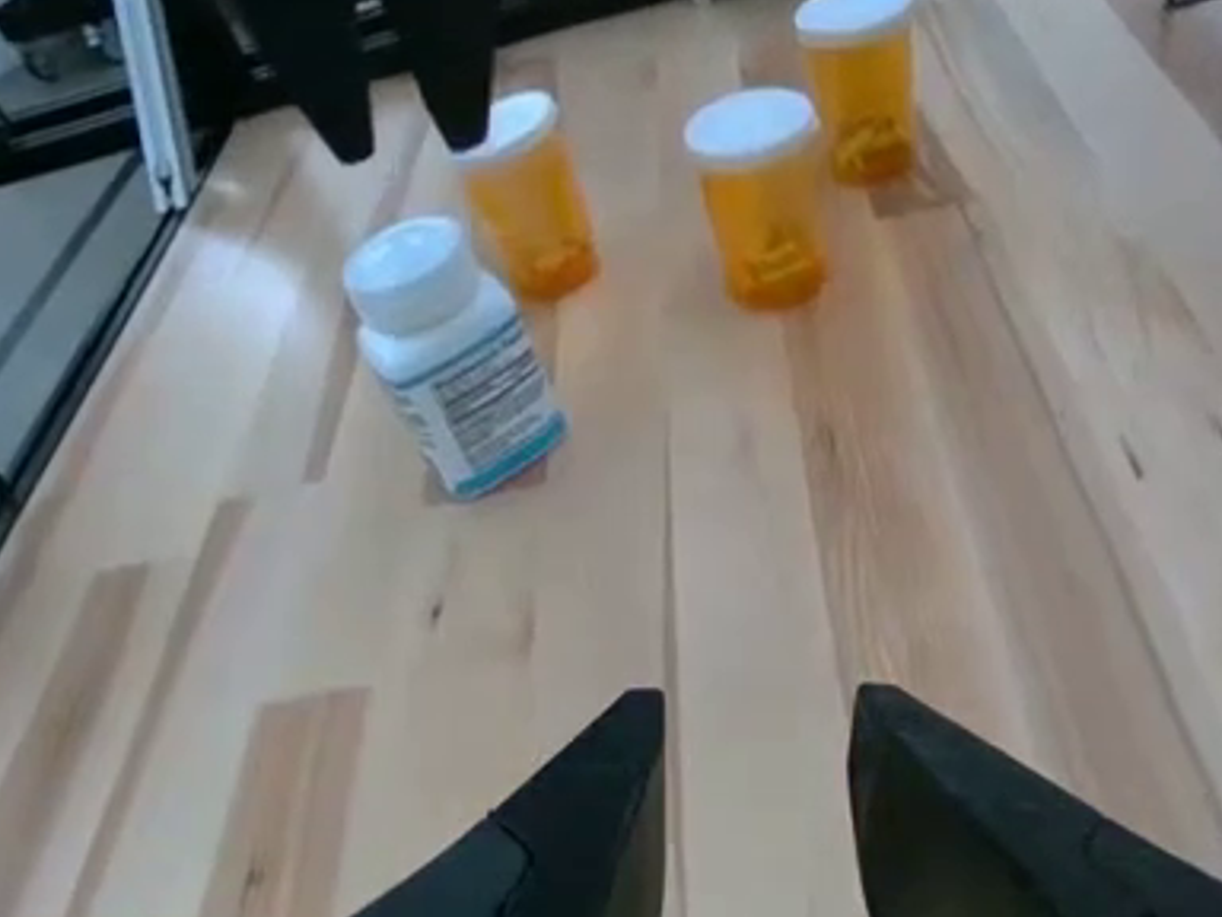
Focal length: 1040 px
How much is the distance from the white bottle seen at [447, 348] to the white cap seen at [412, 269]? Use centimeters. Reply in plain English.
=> The straight-line distance between the white bottle seen at [447, 348] and the white cap seen at [412, 269] is 2.6 cm.
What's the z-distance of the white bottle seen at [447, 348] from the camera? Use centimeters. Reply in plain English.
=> Looking through the camera, the white bottle seen at [447, 348] is about 32.1 cm away.
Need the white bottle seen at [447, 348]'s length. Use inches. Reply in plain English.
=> End to end, the white bottle seen at [447, 348] spans about 3.5 in.
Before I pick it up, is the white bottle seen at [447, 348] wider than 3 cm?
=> Yes
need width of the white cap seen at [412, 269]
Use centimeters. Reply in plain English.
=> A gripper closing on the white cap seen at [412, 269] needs an opening of about 3.8 cm.
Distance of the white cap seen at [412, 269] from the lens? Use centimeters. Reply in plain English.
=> From the lens, the white cap seen at [412, 269] is about 30.8 cm away.
